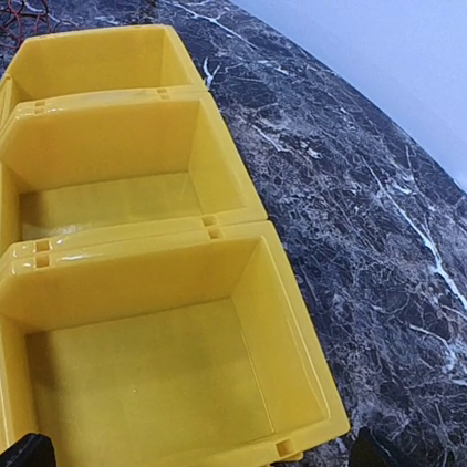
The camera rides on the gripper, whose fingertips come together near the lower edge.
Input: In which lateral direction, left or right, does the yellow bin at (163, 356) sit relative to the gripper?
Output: left
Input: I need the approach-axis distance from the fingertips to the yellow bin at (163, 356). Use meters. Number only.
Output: 0.127
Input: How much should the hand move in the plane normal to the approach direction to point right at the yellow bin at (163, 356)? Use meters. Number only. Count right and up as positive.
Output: [-0.025, -0.067]
